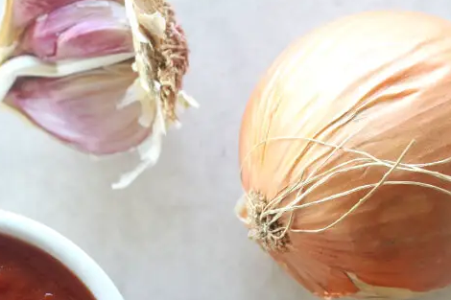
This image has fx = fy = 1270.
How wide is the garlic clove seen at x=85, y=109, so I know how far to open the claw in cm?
1.6 centimeters
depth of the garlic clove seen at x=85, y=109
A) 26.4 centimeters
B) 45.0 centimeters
A
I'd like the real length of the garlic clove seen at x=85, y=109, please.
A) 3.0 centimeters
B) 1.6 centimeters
A
